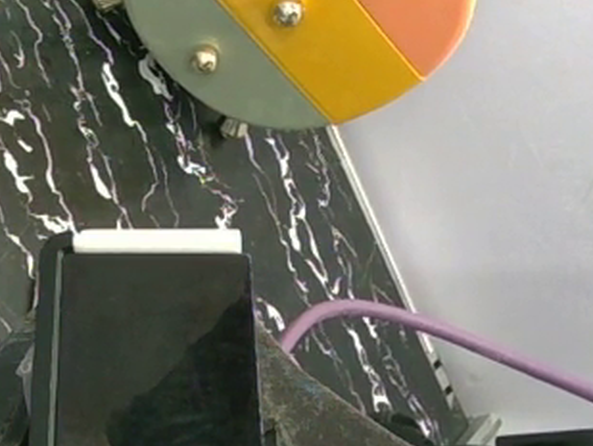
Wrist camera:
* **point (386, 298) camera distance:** 0.843m.
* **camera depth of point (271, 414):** 0.092m.
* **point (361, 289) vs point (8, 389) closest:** Point (8, 389).
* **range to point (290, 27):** 0.596m.
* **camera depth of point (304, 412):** 0.093m.
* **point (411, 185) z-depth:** 0.916m.
